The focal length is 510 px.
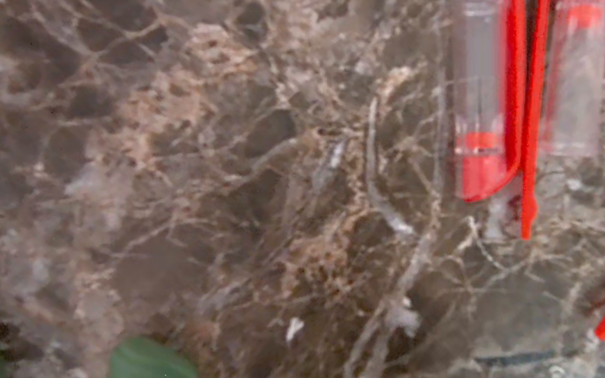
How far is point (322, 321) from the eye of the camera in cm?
10.7

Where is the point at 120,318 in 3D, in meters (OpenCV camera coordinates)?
(-0.035, 0.025, 0.113)

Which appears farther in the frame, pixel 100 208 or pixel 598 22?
pixel 100 208

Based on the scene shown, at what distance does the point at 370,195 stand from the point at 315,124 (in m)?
0.017

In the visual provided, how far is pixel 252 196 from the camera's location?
0.352ft

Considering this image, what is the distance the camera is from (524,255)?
0.328 ft

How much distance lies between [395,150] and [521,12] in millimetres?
35

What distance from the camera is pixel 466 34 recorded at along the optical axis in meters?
0.092

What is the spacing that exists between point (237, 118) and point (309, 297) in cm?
3.7

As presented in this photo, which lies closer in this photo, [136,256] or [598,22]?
[598,22]

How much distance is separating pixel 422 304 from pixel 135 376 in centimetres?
5.5

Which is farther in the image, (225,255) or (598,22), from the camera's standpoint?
(225,255)

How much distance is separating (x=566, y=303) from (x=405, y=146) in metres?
0.046

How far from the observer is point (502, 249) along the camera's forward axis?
3.96 inches

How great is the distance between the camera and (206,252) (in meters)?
0.110

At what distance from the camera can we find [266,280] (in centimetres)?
10.8

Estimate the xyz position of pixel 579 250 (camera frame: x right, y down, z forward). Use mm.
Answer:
(58, 12, 98)

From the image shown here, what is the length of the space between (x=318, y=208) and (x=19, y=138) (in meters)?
0.059

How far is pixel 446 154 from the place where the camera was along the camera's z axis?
0.331 feet

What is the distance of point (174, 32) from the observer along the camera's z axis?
0.107 metres

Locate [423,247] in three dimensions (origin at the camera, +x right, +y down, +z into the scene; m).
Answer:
(0.025, 0.011, 0.103)
